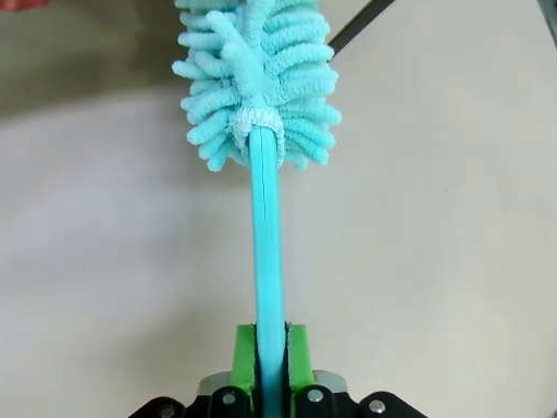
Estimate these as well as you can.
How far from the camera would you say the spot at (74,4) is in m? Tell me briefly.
It's 0.228 m away.
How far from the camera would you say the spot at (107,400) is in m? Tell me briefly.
It's 0.212 m away.
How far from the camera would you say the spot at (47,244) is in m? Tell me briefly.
It's 0.210 m away.
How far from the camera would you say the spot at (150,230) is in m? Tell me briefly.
It's 0.233 m away.
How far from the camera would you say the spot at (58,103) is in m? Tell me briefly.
It's 0.220 m away.
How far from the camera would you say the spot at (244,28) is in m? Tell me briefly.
It's 0.130 m away.
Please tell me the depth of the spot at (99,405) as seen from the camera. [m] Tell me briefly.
Maybe 0.209 m.
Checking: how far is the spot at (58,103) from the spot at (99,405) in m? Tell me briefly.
My estimate is 0.195 m.
